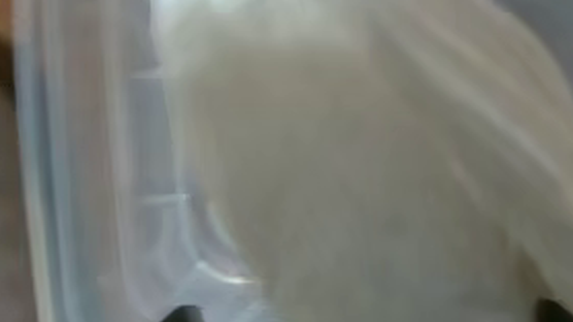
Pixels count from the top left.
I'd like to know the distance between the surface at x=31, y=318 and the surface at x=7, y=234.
~3.2 cm
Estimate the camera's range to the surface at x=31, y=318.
~25.3 cm
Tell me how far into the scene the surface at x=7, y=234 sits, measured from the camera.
~25.4 cm
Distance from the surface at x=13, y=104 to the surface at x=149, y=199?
~6.2 cm
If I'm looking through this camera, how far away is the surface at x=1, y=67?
~25.9 cm
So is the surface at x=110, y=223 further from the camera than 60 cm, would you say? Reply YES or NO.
NO
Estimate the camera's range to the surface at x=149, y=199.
~24.9 cm
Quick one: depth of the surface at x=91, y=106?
~25.4 cm
